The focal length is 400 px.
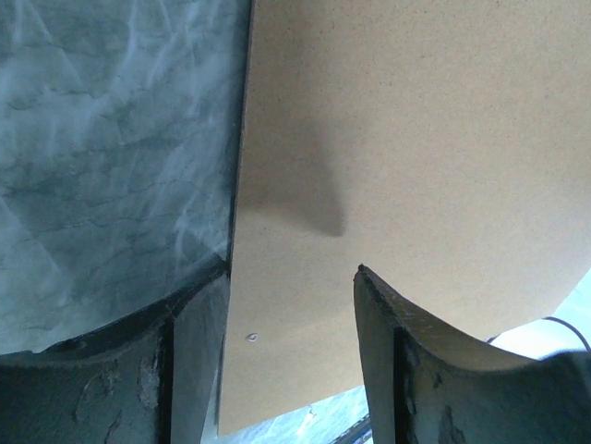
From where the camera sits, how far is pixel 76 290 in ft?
0.379

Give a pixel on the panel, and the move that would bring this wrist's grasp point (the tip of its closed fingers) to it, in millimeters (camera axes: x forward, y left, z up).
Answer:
(449, 139), offset (3, -62, 50)

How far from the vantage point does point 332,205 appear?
0.489 ft

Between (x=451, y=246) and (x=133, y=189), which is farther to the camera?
(x=451, y=246)

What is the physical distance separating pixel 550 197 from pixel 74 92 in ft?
0.755

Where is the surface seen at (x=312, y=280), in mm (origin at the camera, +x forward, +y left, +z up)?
(174, -8, -26)

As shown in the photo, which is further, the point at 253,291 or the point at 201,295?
the point at 253,291

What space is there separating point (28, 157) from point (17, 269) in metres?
0.031

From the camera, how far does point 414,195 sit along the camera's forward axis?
165 mm

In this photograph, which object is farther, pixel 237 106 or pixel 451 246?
pixel 451 246

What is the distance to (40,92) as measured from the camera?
81 mm

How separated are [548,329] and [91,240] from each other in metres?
0.945

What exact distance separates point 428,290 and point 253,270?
11.8cm

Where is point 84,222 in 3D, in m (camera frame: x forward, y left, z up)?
(0.104, 0.055, 0.000)

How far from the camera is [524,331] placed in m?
0.863

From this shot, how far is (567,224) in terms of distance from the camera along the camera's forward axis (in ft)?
0.813

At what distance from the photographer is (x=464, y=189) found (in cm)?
17.7

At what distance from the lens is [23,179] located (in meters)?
0.089
